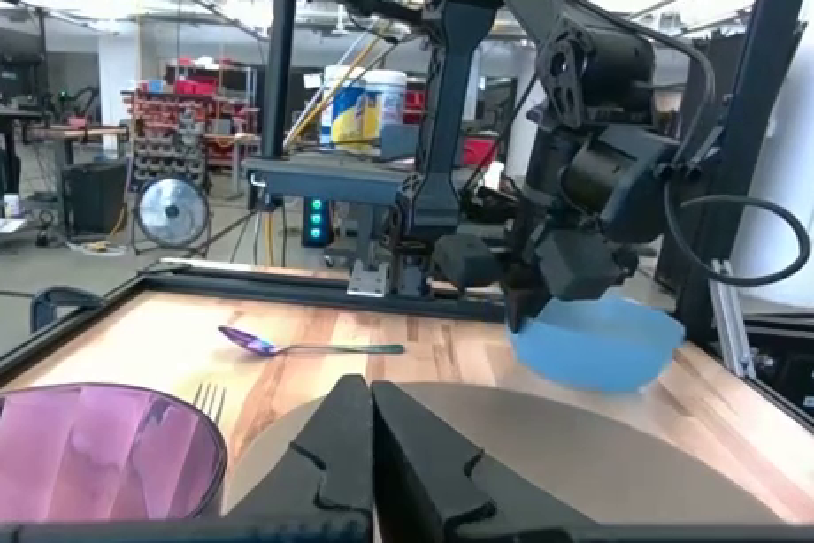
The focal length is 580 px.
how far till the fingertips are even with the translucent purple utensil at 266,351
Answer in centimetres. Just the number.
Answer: 38.1
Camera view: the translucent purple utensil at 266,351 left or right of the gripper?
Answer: left
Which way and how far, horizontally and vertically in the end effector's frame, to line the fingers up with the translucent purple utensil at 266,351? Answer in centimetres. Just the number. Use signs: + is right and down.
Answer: -6.4, 16.3
